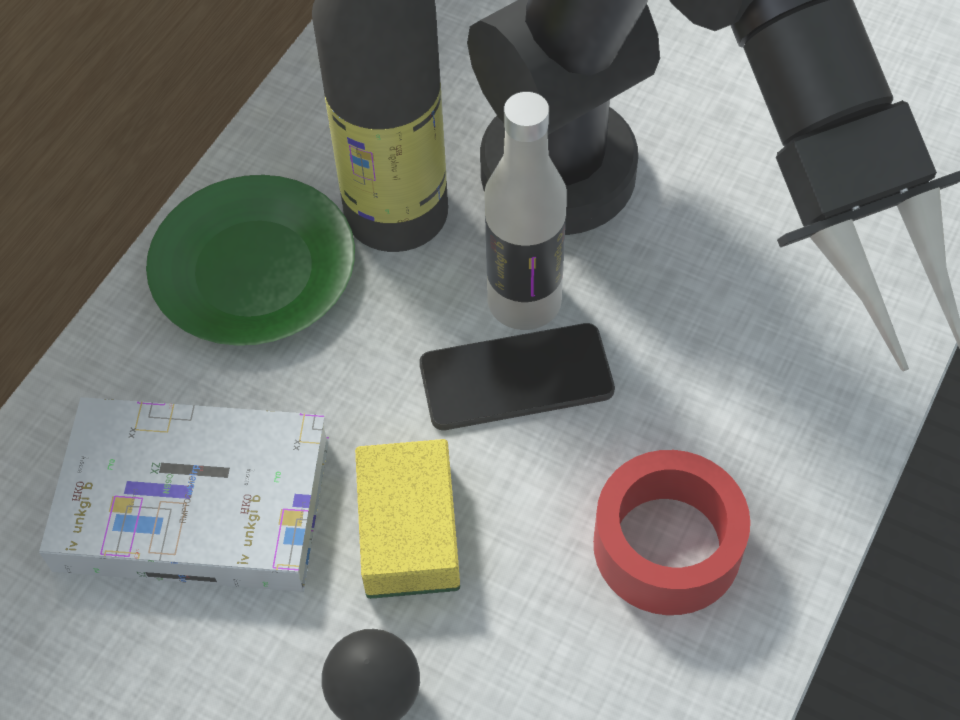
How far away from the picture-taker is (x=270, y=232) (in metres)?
1.24

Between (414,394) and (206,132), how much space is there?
2.331 ft

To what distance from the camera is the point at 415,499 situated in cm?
107.2

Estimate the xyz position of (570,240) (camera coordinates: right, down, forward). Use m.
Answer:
(0.075, -0.099, 1.237)

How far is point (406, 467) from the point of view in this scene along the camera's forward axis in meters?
1.09

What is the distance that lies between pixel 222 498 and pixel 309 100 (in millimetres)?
410

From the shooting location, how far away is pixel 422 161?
45.28 inches

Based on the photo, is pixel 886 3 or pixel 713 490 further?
pixel 886 3

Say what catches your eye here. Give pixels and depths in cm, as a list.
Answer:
- phone (516, 376): 116.0 cm
- ball (370, 676): 97.7 cm

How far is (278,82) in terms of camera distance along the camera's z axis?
1334mm

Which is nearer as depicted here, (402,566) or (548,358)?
(402,566)

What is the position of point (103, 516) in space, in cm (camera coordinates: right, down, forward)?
(-27.1, 11.3, 107.5)

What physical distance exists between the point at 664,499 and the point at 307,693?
0.972ft

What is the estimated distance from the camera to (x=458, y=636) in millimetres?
1059

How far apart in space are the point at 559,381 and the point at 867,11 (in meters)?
0.49

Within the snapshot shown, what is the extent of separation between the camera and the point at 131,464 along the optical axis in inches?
43.19

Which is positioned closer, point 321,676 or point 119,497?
point 321,676

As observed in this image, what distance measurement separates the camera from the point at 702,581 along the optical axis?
1.03m
